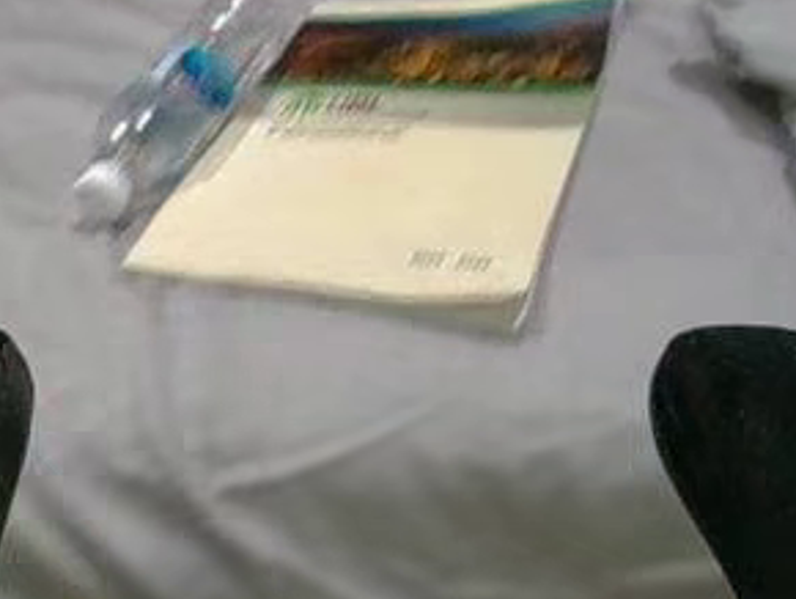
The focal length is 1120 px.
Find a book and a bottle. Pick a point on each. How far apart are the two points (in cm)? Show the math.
Book: at (396, 163), depth ≈ 56.3 cm
Bottle: at (177, 108), depth ≈ 59.8 cm
Offset across the image ≈ 11.9 cm
Depth offset = 59.8 − 56.3 = 3.5 cm
Total distance = √(offset across the image² + depth offset²) = √(11.9² + 3.5²) = 12.4 cm
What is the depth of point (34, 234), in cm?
57.7
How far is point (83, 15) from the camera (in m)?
0.764
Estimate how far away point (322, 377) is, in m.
0.474
